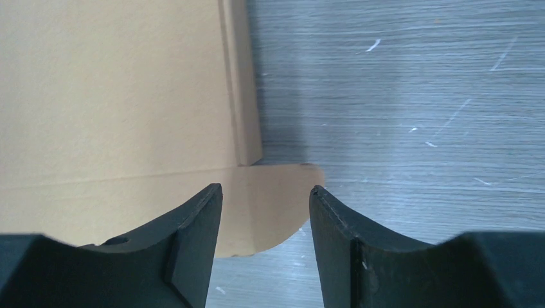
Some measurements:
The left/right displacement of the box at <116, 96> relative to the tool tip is 9.9 cm to the left.
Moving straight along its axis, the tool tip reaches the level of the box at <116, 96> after 6.8 cm.
